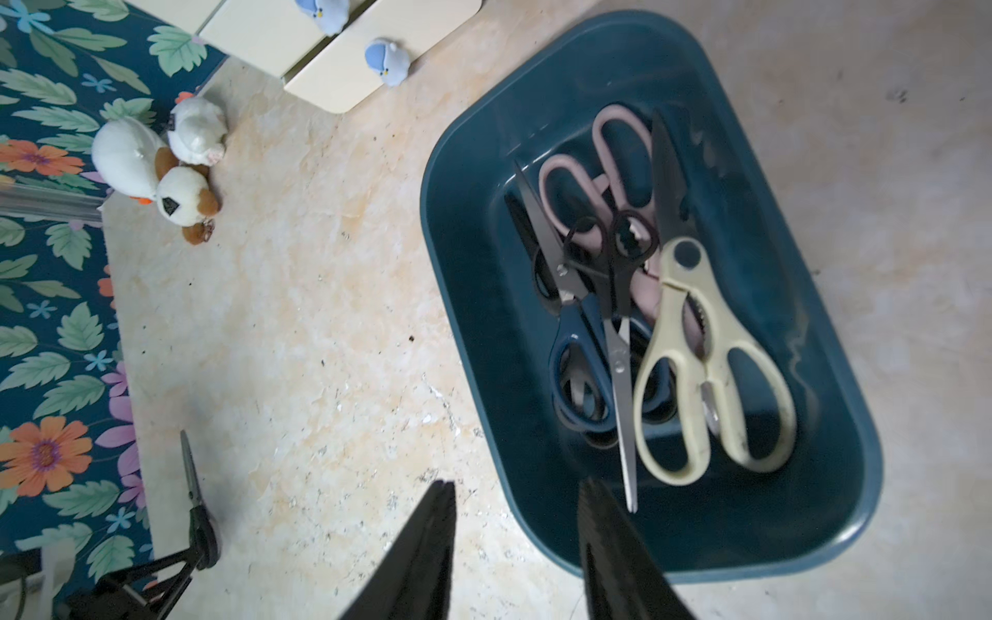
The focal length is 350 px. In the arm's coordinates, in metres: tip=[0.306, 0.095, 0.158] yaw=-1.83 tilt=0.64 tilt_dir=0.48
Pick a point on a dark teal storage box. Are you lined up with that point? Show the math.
Dark teal storage box: at (750, 161)
Spot straight below the gripper: (601, 398)
Offset right in the image: about 0.065 m
Offset up in the image: about 0.105 m
Image right, in the arm's axes = (cos(yaw), sin(yaw)) = (cos(-1.83), sin(-1.83)) = (-0.256, -0.967)
Image up, in the arm's axes = (-sin(yaw), cos(yaw)) = (0.967, -0.256)
Move = offset right * image right + offset up * image up = 0.065 * (-0.256, -0.967) + 0.105 * (0.967, -0.256) = (0.085, -0.090) m
New position = tip + move = (0.306, 0.095) + (0.085, -0.090) = (0.391, 0.005) m
Distance to move = sqrt(0.085^2 + (-0.090)^2) = 0.124 m
Lined up (within 0.02 m)? 0.124 >= 0.02, so no
